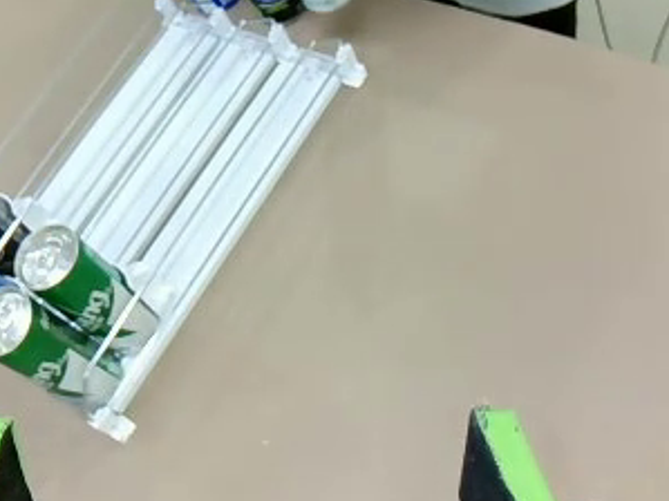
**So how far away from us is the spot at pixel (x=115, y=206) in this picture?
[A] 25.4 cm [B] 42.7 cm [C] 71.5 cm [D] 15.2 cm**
C

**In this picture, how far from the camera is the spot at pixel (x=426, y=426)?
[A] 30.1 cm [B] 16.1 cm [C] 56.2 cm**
C

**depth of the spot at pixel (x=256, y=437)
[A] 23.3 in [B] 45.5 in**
A

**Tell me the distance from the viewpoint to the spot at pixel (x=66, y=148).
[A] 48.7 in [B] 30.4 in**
B

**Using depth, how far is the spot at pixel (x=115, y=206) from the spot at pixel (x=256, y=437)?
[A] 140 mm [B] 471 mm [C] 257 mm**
C

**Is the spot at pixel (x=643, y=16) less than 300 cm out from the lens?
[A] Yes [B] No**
A

